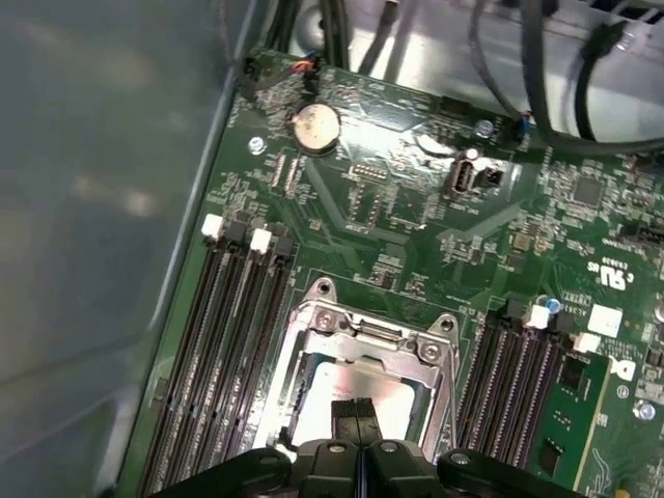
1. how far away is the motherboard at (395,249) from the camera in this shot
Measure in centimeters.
18.1
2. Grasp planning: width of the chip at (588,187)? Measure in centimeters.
1.1
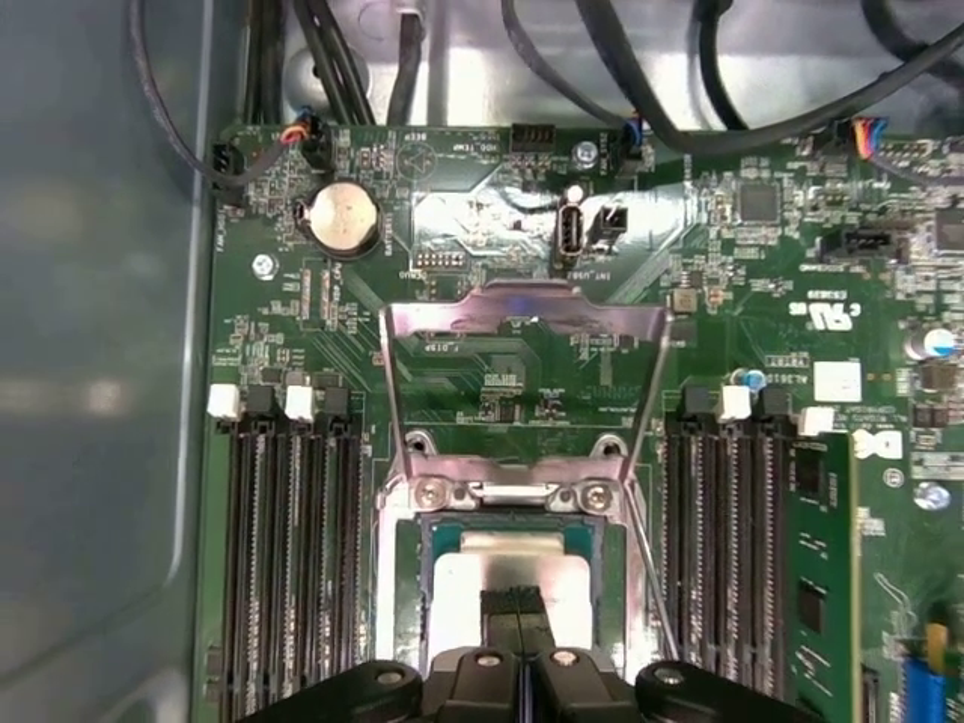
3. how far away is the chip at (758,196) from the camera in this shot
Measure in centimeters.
17.7
